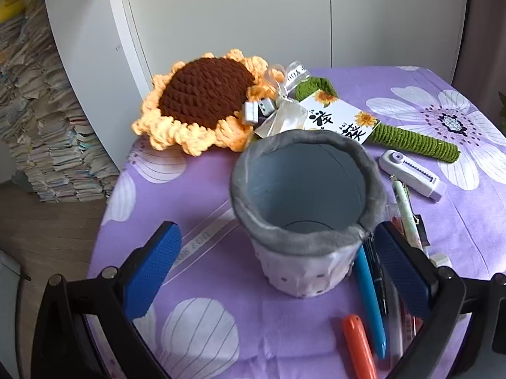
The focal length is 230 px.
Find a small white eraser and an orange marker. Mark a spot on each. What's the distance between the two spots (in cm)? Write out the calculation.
Small white eraser: pixel (249, 111), depth ≈ 23.5 cm
Orange marker: pixel (353, 328), depth ≈ 11.2 cm
Offset across the image ≈ 17.6 cm
Depth offset = 23.5 − 11.2 = 12.3 cm
Straight-line distance = √(offset across the image² + depth offset²) = √(17.6² + 12.3²) = 21.5 cm
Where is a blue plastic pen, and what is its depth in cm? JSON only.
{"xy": [365, 282], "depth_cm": 13.9}
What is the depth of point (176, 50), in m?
0.518
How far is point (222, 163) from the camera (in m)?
0.252
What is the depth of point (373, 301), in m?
0.127
